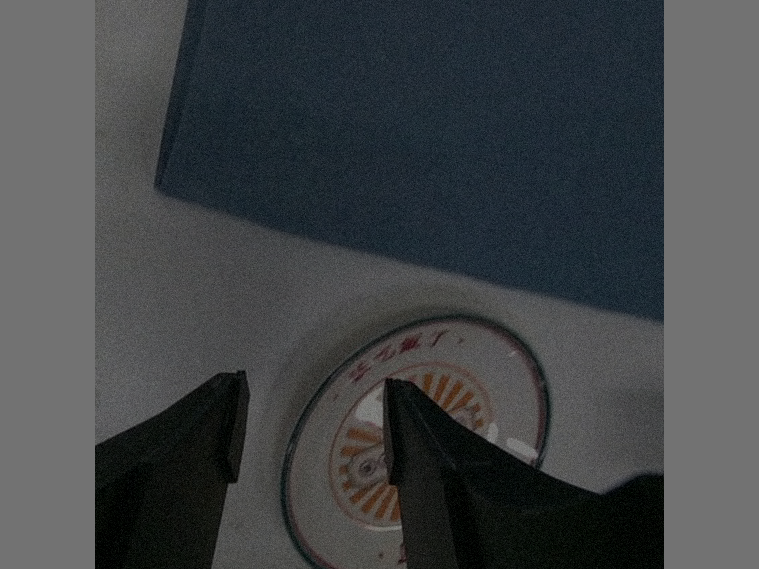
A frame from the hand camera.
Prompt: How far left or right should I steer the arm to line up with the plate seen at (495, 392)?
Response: Right: 4.7 in.

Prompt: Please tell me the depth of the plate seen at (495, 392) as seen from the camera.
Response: Roughly 14.7 in.

